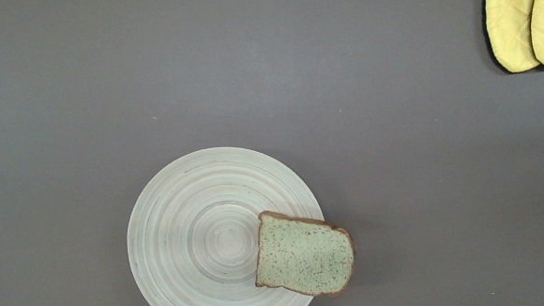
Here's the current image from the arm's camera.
Input: Horizontally in the photo, is the path from the bread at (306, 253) to the plate at (193, 224) to the right or to the left? Return JSON.
Output: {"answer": "left"}
Input: Looking at this image, is the bread narrow enough for a gripper whose fingers open to 2.8 inches? Return JSON.
Output: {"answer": false}
